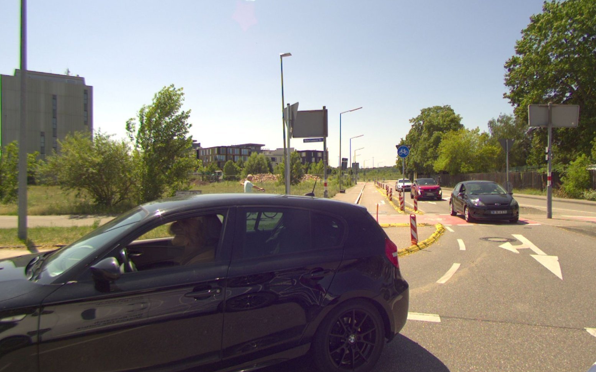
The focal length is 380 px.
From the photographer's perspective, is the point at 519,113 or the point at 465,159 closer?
the point at 519,113

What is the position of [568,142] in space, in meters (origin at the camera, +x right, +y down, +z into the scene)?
(29.71, -4.66, 41.28)

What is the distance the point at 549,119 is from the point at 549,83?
2901cm

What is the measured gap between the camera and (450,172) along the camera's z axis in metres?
64.2

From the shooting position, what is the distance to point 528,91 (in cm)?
4426

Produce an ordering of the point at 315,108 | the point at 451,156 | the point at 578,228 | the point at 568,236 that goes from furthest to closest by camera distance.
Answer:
1. the point at 451,156
2. the point at 315,108
3. the point at 578,228
4. the point at 568,236

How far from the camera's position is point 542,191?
108 ft

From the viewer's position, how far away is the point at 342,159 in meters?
39.1

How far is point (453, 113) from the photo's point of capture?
63.8 m

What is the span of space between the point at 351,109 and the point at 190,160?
25309mm

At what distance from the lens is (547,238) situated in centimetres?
960

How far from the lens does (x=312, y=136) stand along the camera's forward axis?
15.7 m

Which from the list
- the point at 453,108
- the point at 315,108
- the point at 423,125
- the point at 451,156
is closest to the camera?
the point at 315,108

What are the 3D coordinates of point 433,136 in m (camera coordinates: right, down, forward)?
(22.05, -7.75, 61.37)

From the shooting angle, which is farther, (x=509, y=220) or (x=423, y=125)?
(x=423, y=125)

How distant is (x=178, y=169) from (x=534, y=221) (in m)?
15.9

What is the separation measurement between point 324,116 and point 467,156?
4375cm

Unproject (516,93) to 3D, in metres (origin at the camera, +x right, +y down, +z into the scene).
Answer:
(24.39, -9.97, 41.93)

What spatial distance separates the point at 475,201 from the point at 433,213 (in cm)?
340

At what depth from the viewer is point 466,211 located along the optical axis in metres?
13.7

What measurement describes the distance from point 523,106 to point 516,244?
37.4 m

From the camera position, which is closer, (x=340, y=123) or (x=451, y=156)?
(x=340, y=123)

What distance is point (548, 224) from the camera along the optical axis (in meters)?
12.0
